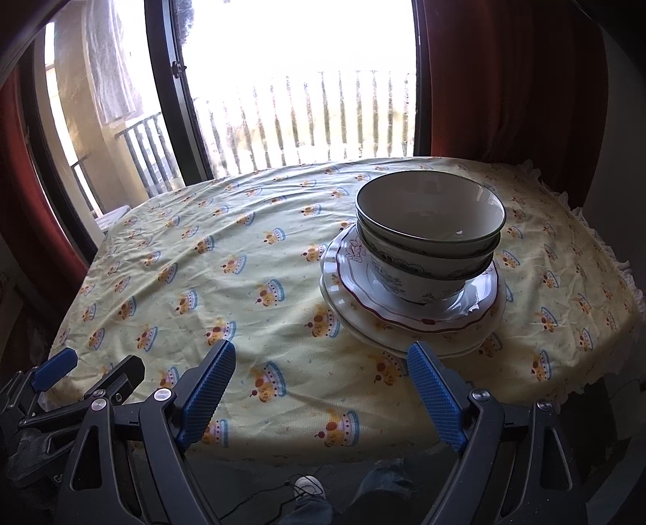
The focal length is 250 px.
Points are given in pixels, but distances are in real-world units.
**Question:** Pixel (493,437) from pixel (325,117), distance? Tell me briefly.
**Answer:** About 828 mm, straight-line.

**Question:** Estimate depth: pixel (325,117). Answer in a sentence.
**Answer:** I'd estimate 668 mm.

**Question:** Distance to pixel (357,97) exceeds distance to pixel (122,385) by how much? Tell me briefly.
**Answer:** Approximately 527 mm.

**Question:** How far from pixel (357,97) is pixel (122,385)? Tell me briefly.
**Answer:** Roughly 840 mm in a straight line.

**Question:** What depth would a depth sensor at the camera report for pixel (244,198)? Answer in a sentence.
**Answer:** Pixel (244,198) sits about 481 mm away.

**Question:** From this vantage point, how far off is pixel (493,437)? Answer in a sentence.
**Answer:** It's roughly 48 mm from the lens.

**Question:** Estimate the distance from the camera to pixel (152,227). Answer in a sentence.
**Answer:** The depth is 459 mm.

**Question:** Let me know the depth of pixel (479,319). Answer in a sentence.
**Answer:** It's roughly 184 mm from the lens.

